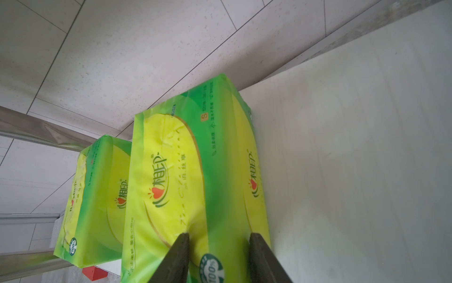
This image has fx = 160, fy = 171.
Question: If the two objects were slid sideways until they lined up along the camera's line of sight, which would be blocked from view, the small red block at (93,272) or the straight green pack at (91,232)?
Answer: the small red block

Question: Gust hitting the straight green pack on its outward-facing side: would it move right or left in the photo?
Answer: right

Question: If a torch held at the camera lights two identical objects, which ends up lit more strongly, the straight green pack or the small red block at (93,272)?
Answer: the straight green pack

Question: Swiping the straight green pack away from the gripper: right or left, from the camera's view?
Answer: left

